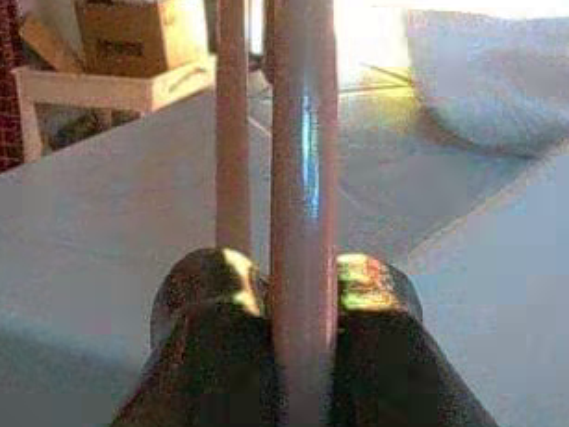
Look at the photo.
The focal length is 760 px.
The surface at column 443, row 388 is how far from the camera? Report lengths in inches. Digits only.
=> 2.6
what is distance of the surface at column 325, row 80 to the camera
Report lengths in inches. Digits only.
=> 3.0
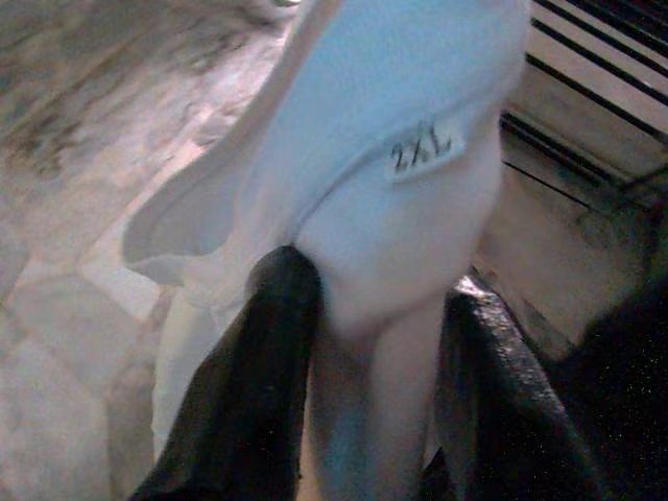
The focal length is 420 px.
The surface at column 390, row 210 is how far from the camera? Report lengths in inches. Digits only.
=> 2.8
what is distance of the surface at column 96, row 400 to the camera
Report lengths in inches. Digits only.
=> 26.2
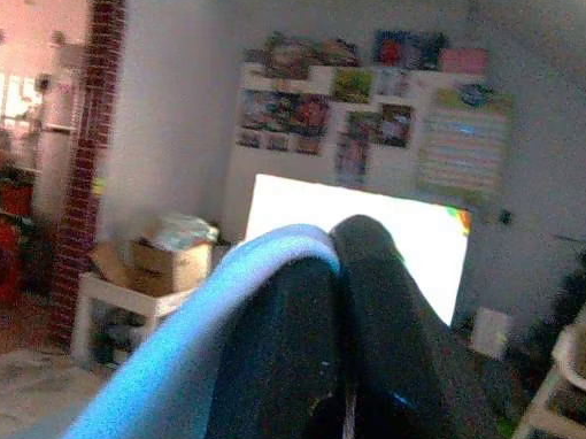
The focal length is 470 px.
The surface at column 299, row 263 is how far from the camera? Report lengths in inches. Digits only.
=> 2.9
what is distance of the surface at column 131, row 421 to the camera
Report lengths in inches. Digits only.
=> 2.5
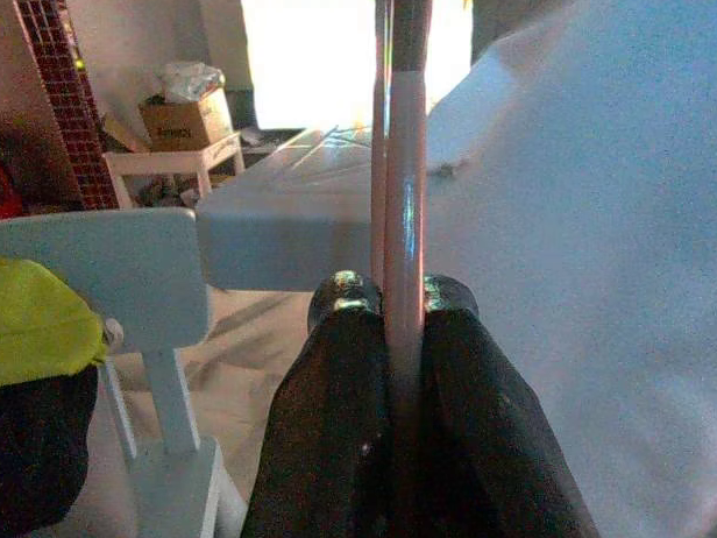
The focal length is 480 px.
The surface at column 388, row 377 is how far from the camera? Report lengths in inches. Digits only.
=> 2.7
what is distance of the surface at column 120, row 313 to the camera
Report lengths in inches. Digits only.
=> 22.4
